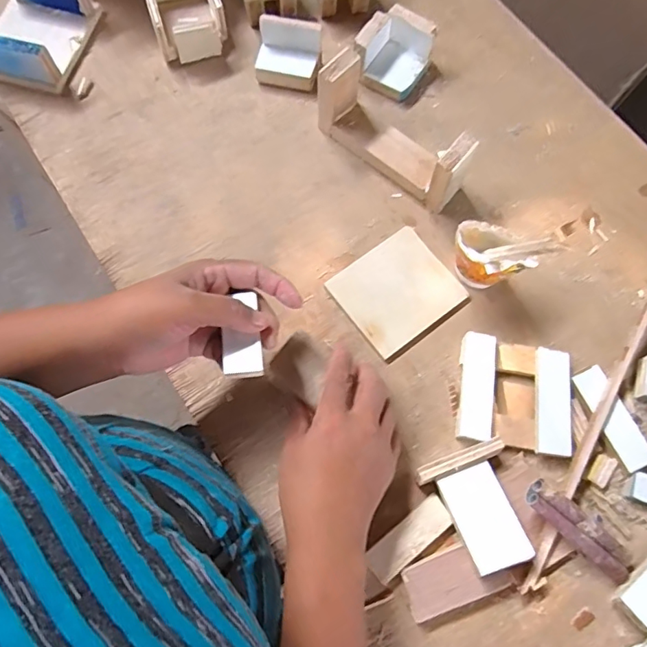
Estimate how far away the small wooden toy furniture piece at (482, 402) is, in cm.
43.6
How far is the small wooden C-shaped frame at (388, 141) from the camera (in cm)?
48.0
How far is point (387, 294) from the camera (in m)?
0.464
